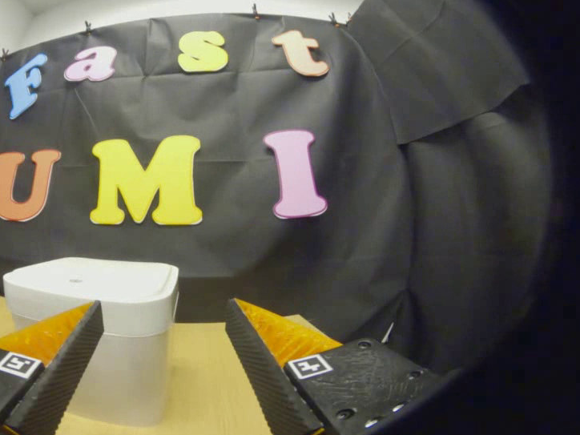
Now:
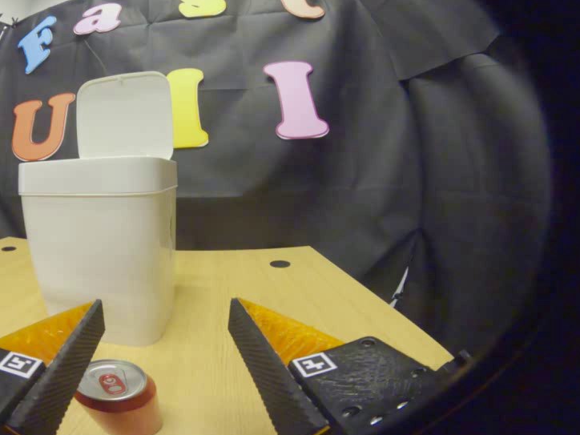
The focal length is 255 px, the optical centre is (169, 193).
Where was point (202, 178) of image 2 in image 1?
[195, 257]
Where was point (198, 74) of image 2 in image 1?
[194, 142]
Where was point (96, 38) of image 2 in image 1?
[87, 88]
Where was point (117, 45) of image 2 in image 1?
[109, 98]
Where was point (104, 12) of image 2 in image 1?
[98, 56]
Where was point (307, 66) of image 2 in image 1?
[308, 135]
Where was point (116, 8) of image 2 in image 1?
[111, 53]
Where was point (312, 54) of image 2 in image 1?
[314, 119]
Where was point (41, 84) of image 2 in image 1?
[25, 134]
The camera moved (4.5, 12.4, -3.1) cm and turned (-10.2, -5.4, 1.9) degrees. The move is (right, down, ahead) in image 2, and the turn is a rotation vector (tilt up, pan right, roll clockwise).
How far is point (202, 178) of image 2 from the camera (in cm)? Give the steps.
Match in image 1: (195, 257)
Lens distortion: too large to triangulate
Estimated depth ≈ 75.0 cm
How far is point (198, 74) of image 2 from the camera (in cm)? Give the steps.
Match in image 1: (194, 142)
Lens distortion: too large to triangulate
Estimated depth ≈ 74.4 cm
